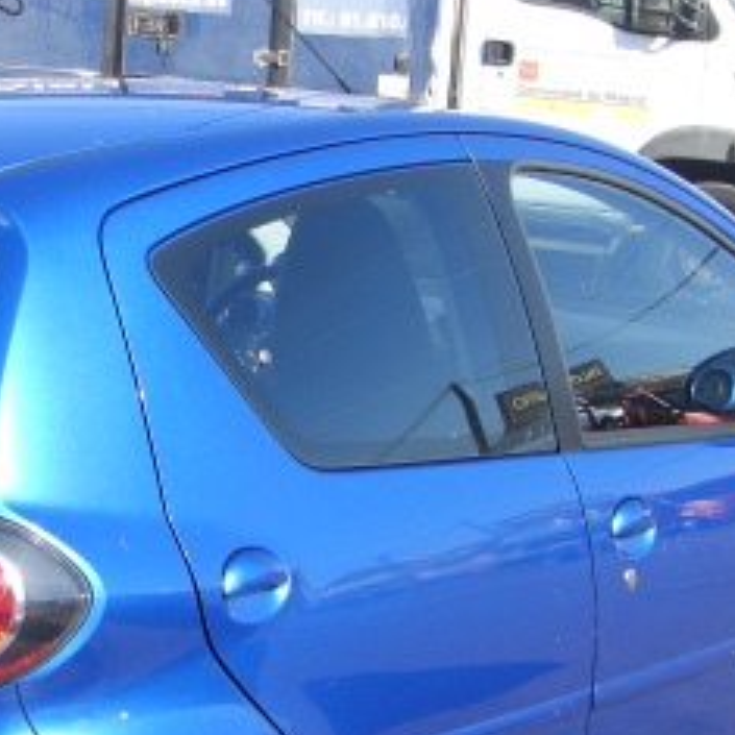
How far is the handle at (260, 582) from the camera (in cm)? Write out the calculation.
Opposite edges: (255, 548), (255, 625)
Physical size: about 9.6 cm
Size in the image = 625 - 548 = 77 px
Focal length: about 2200 px
Depth = focal length * physical size / size in the image = 2200 * 9.6 / 77 = 274.3 cm
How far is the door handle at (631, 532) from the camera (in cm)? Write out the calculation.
Opposite edges: (633, 498), (633, 559)
Physical size: about 9.6 cm
Size in the image = 559 - 498 = 61 px
Depth = focal length * physical size / size in the image = 2200 * 9.6 / 61 = 346.2 cm
